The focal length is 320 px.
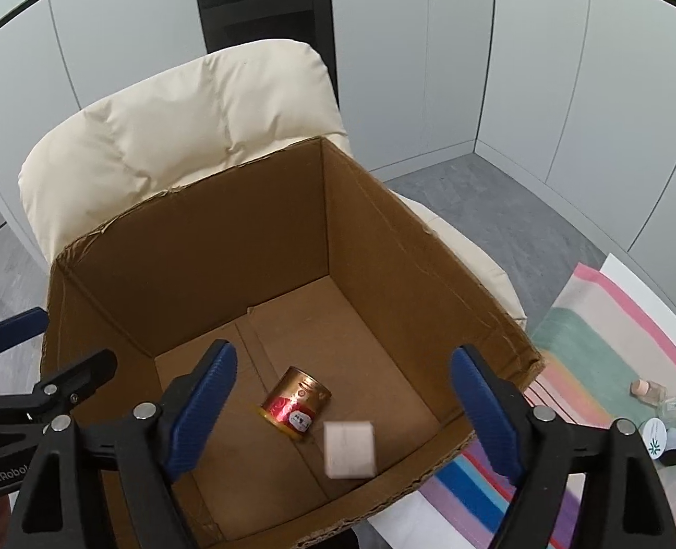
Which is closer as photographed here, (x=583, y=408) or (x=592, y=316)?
(x=583, y=408)

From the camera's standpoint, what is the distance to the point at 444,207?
1.185m

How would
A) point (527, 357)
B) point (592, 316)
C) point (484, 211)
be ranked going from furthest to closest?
1. point (484, 211)
2. point (592, 316)
3. point (527, 357)

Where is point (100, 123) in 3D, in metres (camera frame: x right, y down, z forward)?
(-0.340, -0.209, 0.325)

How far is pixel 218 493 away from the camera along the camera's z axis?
27.8 centimetres

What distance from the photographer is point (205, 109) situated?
39.8cm

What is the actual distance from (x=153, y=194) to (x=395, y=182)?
1061 millimetres

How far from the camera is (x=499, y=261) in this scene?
3.289 ft

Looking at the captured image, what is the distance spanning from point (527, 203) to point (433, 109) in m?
0.562

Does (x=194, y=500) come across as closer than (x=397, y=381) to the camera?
Yes

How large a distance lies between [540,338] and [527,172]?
1.162 m

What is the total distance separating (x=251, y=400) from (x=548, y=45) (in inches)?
54.82

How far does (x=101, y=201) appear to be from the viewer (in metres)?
0.346

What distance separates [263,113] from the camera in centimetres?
41.9

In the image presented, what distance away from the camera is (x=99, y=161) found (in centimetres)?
33.5

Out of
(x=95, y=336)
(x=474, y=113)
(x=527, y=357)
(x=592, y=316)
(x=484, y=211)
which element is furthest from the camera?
(x=474, y=113)

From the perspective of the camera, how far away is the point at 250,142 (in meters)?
0.445

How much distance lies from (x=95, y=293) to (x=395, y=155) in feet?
3.902

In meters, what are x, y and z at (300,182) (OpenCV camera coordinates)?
(-0.039, -0.094, 0.319)

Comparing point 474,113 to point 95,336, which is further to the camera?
point 474,113

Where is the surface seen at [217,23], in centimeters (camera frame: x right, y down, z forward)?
(-31.5, -64.4, 59.6)

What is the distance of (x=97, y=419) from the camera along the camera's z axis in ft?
0.625

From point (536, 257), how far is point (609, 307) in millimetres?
733
